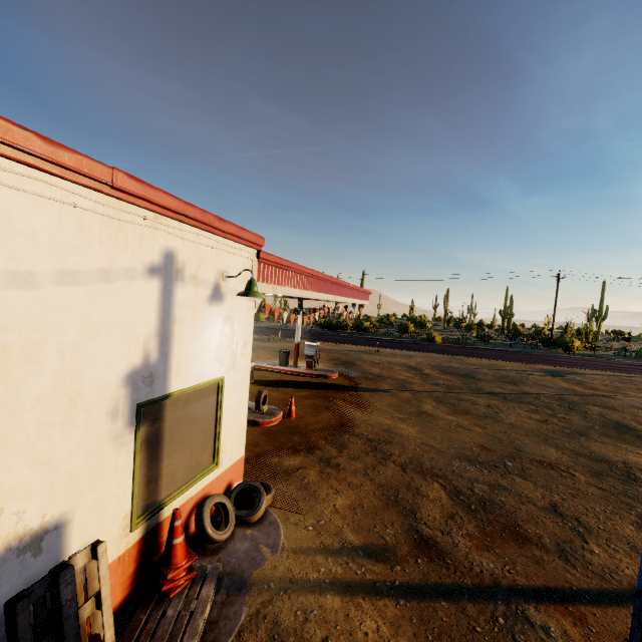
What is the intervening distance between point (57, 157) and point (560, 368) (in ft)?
92.6

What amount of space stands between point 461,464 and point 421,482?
66.5 inches

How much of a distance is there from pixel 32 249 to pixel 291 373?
14.9 meters

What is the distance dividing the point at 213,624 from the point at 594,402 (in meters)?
17.3

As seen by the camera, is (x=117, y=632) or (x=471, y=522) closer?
(x=117, y=632)

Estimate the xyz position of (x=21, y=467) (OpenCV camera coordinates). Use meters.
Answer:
(-2.54, 1.25, 2.72)

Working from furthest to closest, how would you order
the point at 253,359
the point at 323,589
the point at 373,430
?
the point at 253,359 > the point at 373,430 > the point at 323,589

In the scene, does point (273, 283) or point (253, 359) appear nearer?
point (273, 283)

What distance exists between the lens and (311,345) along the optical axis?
17266 mm

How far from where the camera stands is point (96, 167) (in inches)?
118

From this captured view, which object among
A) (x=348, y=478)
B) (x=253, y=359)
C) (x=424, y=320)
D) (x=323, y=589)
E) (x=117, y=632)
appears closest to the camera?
(x=117, y=632)

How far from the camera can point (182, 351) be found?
4.43m

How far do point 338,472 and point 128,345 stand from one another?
18.4 feet

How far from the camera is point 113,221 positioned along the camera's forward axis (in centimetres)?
330

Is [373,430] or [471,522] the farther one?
[373,430]

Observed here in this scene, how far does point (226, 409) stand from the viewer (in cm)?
561

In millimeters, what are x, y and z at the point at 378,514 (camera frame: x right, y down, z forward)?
(1095, 3666, 6094)

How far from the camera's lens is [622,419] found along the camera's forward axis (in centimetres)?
1226

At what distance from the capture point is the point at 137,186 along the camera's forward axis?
3.43 meters

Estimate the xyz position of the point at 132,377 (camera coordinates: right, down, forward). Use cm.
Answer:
(-217, 65, 371)

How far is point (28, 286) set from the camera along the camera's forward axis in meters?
2.65

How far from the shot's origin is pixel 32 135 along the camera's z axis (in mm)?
2508

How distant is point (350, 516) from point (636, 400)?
16878mm
